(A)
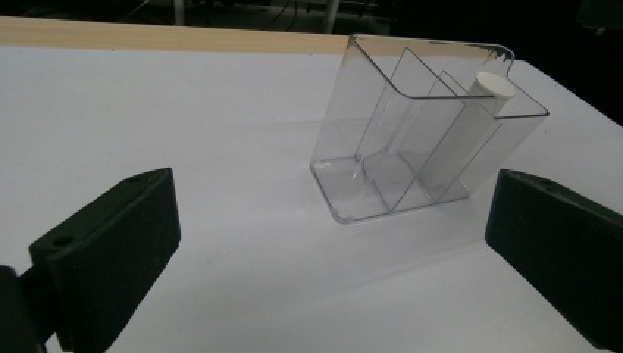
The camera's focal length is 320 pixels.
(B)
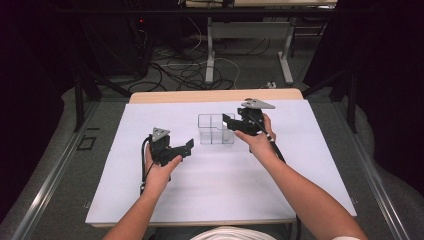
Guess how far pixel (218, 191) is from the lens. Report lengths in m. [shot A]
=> It's roughly 0.210 m from the lens.
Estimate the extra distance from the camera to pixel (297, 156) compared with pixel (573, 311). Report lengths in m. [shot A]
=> The gap is 0.178 m.
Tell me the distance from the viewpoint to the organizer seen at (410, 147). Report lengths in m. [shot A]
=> 0.173 m or so.
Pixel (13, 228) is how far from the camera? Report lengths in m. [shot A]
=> Pixel (13, 228) sits about 0.165 m away.
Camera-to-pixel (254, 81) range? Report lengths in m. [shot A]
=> 0.307 m or so.
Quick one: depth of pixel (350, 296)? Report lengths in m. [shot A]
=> That's 0.181 m.
